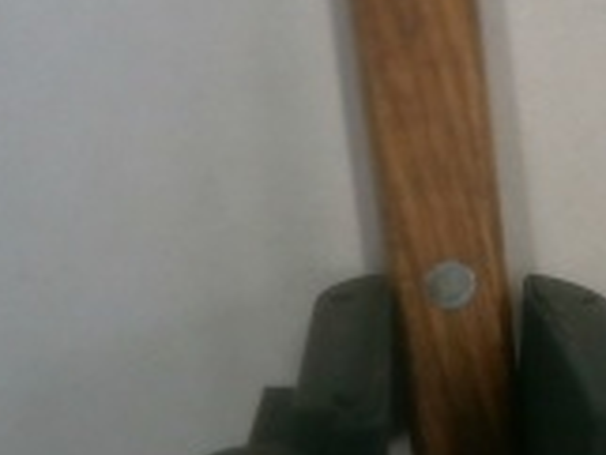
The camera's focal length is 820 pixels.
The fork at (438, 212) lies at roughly 8.7 centimetres from the camera.
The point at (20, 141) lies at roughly 11.5 centimetres from the camera.
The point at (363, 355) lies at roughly 7.9 centimetres from the camera.
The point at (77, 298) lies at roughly 11.4 centimetres from the camera.
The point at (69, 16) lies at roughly 11.5 centimetres from the camera.
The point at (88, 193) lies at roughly 11.4 centimetres from the camera.
